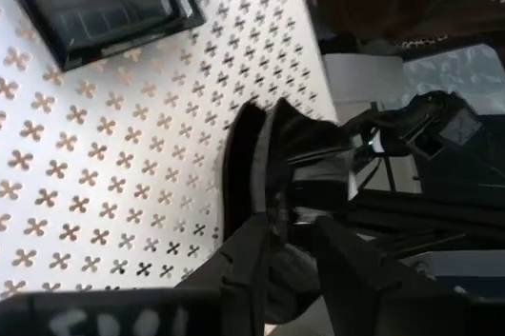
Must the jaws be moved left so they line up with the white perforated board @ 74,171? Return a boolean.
true
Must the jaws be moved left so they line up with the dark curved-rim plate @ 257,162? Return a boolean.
true
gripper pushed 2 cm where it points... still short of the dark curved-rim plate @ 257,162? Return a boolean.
true
